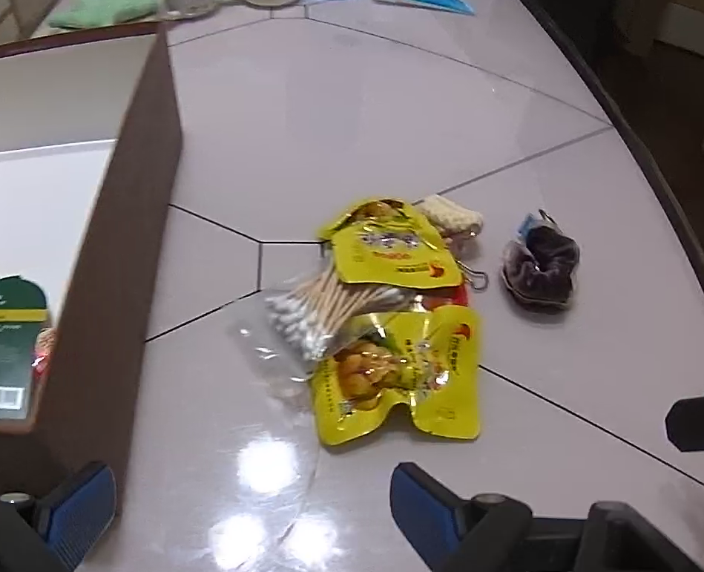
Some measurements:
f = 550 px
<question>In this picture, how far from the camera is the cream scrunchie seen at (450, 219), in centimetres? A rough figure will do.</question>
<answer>Somewhere near 38 centimetres.</answer>
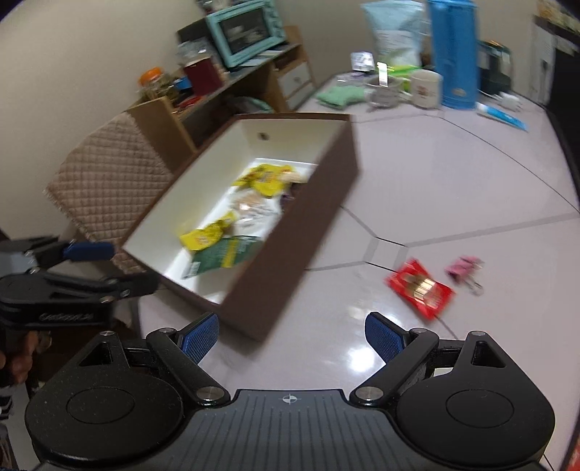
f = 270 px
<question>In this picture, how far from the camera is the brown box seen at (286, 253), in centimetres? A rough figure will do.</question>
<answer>Somewhere near 31 centimetres.</answer>
